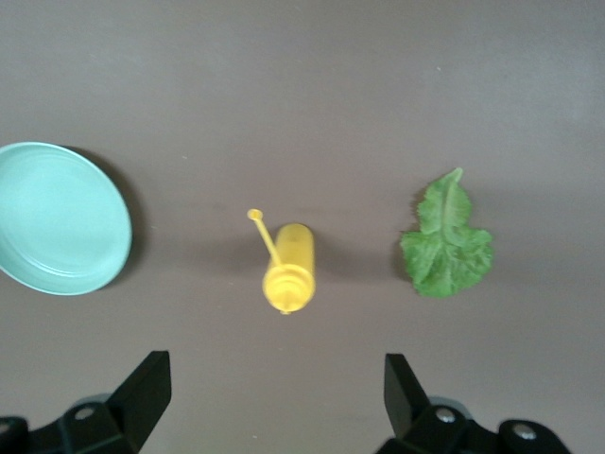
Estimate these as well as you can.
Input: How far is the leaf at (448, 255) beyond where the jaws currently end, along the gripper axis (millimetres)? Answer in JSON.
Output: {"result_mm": 308}
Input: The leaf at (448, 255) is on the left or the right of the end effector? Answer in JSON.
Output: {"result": "right"}
